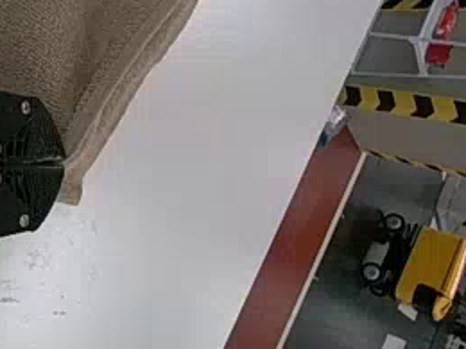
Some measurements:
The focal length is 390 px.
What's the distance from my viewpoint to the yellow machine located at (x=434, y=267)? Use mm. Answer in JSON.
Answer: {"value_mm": 3382}
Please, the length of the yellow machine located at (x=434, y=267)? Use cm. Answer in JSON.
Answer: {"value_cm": 69}
